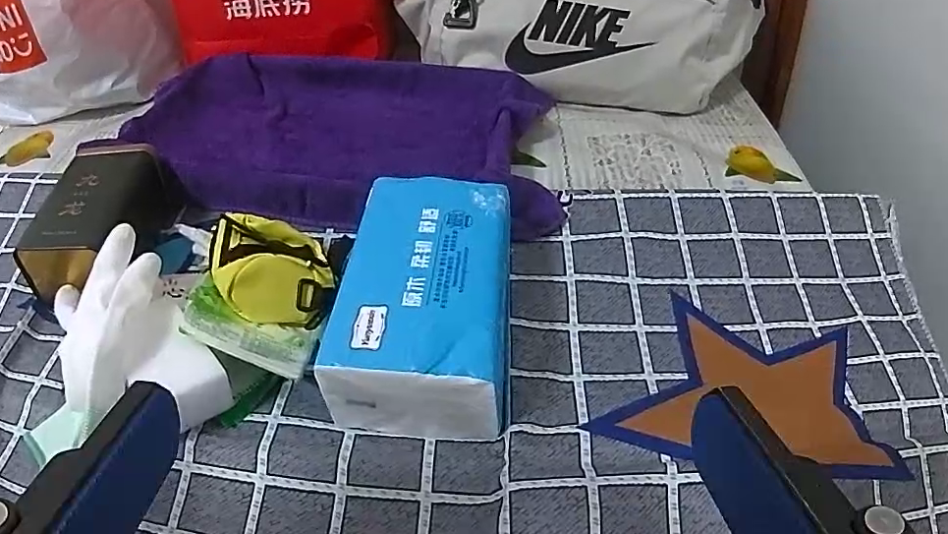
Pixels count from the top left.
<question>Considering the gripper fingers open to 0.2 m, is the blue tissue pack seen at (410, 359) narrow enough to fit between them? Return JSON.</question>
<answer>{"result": true}</answer>
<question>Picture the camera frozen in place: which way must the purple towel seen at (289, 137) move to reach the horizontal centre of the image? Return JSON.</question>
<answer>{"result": "right"}</answer>
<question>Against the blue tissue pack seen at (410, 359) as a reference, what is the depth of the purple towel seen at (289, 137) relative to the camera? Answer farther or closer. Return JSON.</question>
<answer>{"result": "farther"}</answer>
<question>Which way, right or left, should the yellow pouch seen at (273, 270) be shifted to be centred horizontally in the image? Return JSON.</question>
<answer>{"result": "right"}</answer>
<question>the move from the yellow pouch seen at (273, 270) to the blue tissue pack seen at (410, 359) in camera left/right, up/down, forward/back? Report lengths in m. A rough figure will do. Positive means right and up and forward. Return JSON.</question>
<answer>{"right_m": 0.08, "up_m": -0.04, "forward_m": -0.05}</answer>
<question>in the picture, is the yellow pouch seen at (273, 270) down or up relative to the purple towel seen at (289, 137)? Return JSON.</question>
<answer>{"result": "down"}</answer>
